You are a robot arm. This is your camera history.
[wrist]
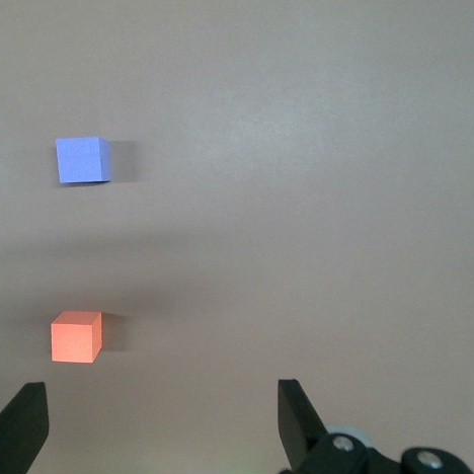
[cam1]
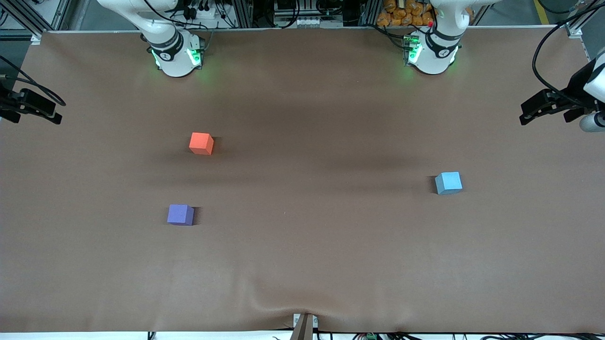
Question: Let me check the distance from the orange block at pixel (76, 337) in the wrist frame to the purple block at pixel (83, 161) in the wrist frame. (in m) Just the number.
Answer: 0.258

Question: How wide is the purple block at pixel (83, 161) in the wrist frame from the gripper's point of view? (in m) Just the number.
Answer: 0.074

